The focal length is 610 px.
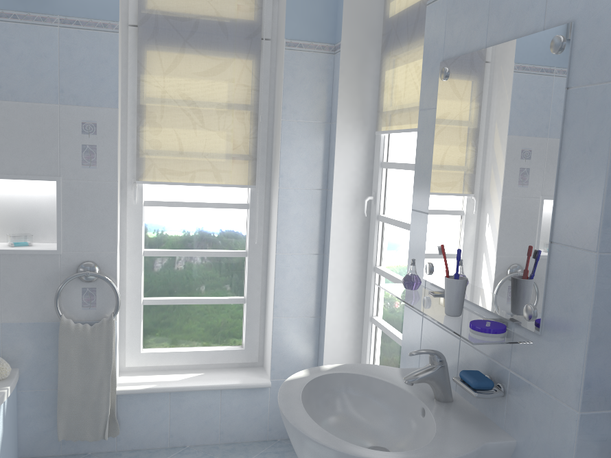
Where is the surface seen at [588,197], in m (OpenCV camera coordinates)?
(0.57, -0.06, 1.22)

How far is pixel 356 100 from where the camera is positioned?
297 cm

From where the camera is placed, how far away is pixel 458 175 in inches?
68.7

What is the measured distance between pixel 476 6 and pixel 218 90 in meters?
1.66

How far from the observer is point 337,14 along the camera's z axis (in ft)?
9.81

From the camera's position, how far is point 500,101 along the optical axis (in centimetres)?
154

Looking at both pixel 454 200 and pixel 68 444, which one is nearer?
pixel 454 200

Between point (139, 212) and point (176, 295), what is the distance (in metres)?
0.47

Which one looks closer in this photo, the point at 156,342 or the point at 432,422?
the point at 432,422

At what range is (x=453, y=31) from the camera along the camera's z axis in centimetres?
181

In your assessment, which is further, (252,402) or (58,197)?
(252,402)

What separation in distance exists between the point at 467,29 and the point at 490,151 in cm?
39

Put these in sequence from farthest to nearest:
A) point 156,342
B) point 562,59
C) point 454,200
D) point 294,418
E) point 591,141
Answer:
point 156,342 → point 454,200 → point 294,418 → point 562,59 → point 591,141

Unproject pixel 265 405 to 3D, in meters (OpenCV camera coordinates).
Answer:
(-0.21, 0.92, 3.16)

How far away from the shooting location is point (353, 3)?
291 centimetres

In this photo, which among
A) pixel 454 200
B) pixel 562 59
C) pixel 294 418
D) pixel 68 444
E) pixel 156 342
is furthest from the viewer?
pixel 156 342

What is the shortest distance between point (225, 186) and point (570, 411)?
2201 millimetres

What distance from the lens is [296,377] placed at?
1796 millimetres

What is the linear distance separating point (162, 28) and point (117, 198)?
0.85m

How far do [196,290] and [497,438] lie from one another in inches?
80.7

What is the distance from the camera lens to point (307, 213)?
10.1ft

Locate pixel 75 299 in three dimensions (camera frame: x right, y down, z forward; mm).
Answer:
(-1080, 330, 2872)

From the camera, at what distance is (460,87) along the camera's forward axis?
1744mm
